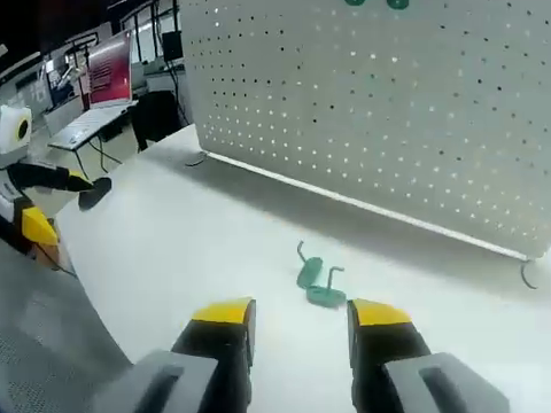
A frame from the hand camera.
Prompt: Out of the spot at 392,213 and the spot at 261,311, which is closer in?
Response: the spot at 261,311

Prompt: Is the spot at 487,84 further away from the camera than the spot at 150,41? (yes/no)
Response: no

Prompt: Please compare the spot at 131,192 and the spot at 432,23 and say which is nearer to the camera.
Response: the spot at 432,23

